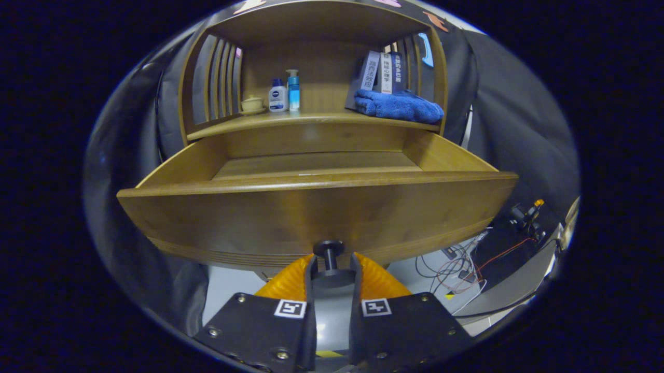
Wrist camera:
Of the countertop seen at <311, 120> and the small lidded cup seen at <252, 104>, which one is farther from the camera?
The small lidded cup
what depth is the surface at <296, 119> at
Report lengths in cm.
~26.1 cm
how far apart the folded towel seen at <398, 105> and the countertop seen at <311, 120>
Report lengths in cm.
~16.9 cm
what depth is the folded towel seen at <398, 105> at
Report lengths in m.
~0.268 m
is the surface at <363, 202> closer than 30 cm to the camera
Yes
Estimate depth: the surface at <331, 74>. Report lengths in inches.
~19.1 in
